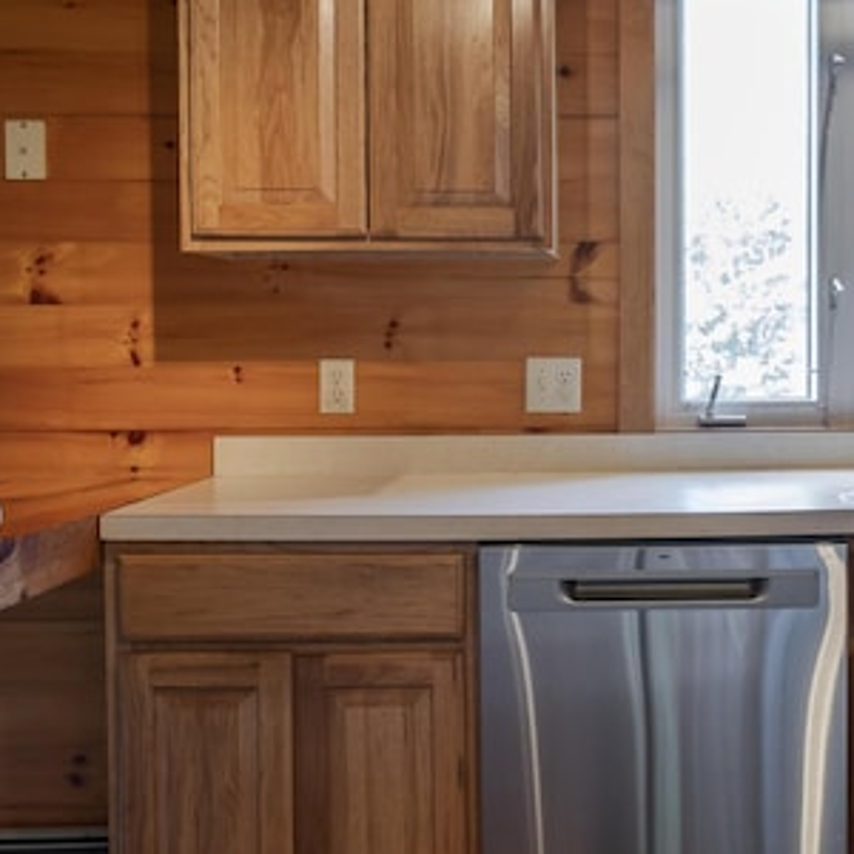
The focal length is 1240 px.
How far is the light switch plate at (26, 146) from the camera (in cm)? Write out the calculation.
Edge pixels: (26, 118), (26, 182)
Physical size ≈ 13.5 cm
Apparent size = 182 − 118 = 64 px
Depth = focal length × physical size / apparent size = 1240 × 13.5 / 64 = 261.6 cm
